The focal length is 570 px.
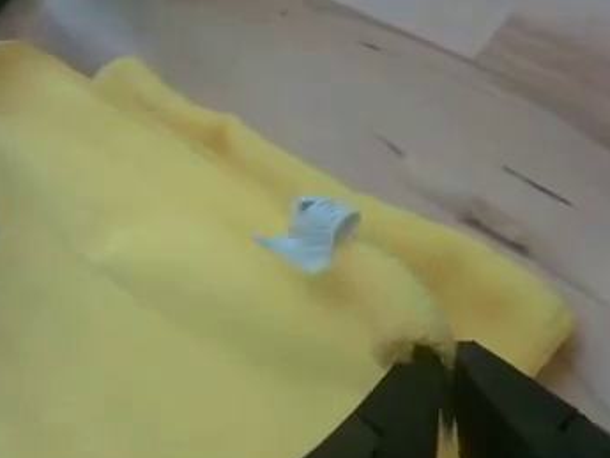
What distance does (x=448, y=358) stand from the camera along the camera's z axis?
3.72 inches

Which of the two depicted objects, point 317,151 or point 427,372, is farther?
point 317,151

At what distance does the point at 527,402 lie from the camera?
73 millimetres

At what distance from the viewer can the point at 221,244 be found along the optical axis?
0.23m

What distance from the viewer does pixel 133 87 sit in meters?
0.31

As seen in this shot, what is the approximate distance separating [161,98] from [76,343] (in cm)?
12.4

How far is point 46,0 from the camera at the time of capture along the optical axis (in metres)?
0.47

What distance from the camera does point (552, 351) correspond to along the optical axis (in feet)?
0.49

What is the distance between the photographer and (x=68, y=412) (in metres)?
0.25

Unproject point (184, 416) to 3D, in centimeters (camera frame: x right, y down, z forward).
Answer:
(-4.3, 6.9, 21.4)

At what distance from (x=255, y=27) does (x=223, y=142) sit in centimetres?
7.7

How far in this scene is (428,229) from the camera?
0.18 meters

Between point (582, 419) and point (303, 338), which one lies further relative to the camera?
point (303, 338)

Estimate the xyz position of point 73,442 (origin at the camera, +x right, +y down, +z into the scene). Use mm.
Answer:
(-91, 85, 238)

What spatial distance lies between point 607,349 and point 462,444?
0.263 ft

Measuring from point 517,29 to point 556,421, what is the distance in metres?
0.18

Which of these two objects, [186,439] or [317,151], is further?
[317,151]
